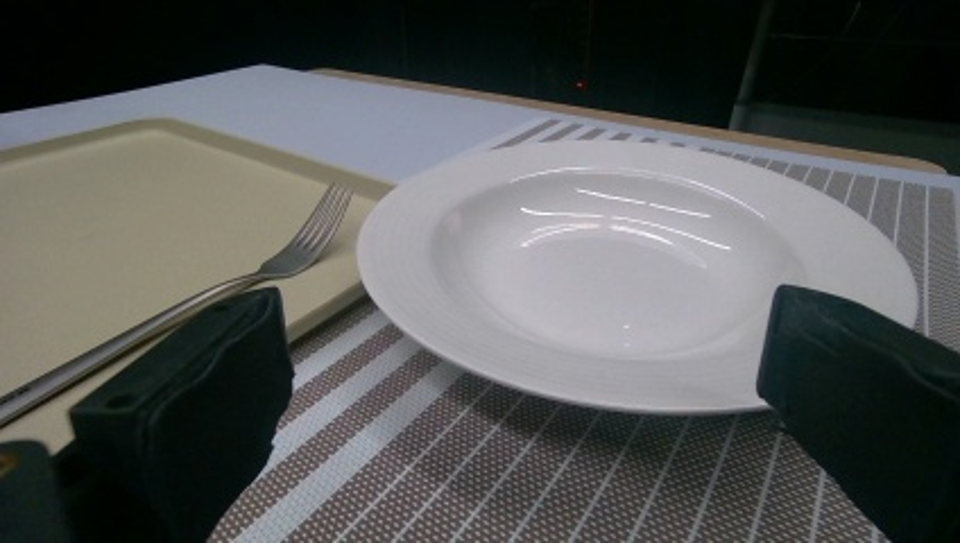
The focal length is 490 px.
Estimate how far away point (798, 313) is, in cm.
7.8
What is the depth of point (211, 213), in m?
0.304
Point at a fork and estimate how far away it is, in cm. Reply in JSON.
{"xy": [297, 254], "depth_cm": 25.3}
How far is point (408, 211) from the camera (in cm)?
23.2
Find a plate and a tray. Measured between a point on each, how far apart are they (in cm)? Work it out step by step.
Plate: at (578, 263), depth ≈ 23.6 cm
Tray: at (150, 204), depth ≈ 31.8 cm
Offset in the image plane ≈ 26.5 cm
Depth offset = 31.8 - 23.6 = 8.2 cm
Distance = √(offset in the image plane² + depth offset²) = √(26.5² + 8.2²) = 27.7 cm
